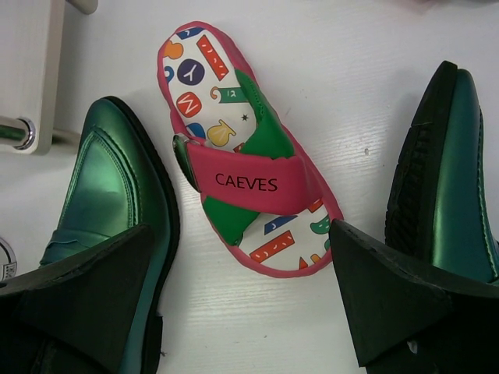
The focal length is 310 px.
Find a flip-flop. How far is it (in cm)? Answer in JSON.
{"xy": [270, 206], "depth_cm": 21.8}
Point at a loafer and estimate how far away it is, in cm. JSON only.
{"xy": [120, 190], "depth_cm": 27.9}
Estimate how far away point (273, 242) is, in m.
0.266
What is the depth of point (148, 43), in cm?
32.9
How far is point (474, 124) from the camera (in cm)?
20.1
